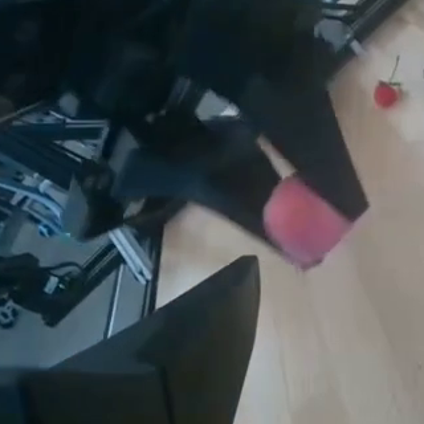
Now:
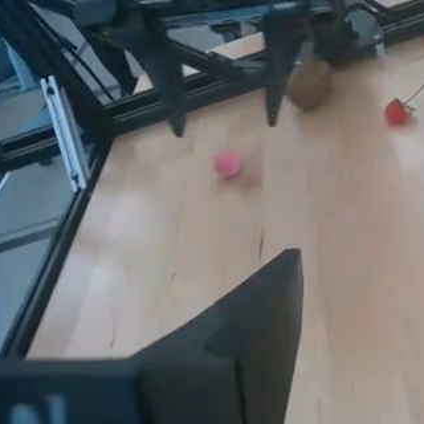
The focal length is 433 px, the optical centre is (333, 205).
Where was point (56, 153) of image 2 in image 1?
[121, 258]
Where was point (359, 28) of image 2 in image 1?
[330, 36]
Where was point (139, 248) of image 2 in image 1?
hidden
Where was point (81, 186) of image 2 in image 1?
[148, 277]
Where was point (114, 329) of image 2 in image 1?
hidden
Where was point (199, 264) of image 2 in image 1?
hidden
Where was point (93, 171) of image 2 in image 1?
[154, 261]
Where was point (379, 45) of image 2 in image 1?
[353, 43]
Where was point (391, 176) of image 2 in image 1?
[399, 153]
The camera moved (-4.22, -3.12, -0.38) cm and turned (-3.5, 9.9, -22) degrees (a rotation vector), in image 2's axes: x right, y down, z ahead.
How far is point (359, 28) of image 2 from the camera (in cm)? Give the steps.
Same point in image 1: (330, 36)
Lens distortion: small
Without the rotation = (330, 36) rotated by (3.5, -9.9, 22) degrees = (326, 2)
Disparity in x = 326 - 359 = -33 px
Pixels from centre = 326 - 333 = -7 px
Depth = (focal length × move right - pixels from centre × move ahead) / disparity = (433 × (-4.22) - (-7) × (-0.38)) / (-33) = (-1827.26 - 2.66) / (-33) = -1829.92 / (-33) = 55.5 cm
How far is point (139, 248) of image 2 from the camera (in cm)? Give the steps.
Same point in image 1: hidden, so can't triangulate
Depth by eye ≈ 43.1 cm
